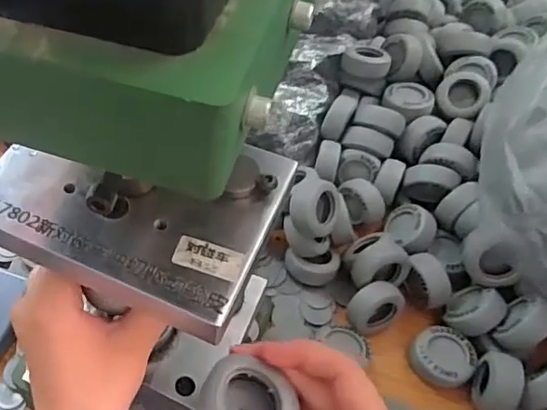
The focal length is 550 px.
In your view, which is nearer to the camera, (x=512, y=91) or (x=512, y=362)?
(x=512, y=362)

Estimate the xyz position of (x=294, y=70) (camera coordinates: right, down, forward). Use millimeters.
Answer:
(15, -137, 582)

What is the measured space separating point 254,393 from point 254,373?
0.01 meters

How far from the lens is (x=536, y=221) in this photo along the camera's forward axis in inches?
17.83

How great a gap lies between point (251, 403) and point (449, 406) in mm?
275

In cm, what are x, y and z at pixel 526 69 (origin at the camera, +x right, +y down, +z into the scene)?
(21.2, -11.9, 54.8)

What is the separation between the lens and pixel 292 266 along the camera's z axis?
1.723ft

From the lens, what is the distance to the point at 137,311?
0.27m

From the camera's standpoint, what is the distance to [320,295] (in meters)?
0.52

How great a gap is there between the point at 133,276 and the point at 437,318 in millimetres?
366

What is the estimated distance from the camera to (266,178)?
0.26 metres

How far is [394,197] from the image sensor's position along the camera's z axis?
1.874ft

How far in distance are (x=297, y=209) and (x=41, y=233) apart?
0.28m

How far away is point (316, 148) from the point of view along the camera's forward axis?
0.58m

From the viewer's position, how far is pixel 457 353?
0.49 meters

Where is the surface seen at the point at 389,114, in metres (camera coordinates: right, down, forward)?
(0.106, -0.088, 0.578)

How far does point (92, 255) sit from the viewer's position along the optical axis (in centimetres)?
22.3

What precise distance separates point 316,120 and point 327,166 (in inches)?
1.93

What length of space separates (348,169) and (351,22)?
0.17 metres
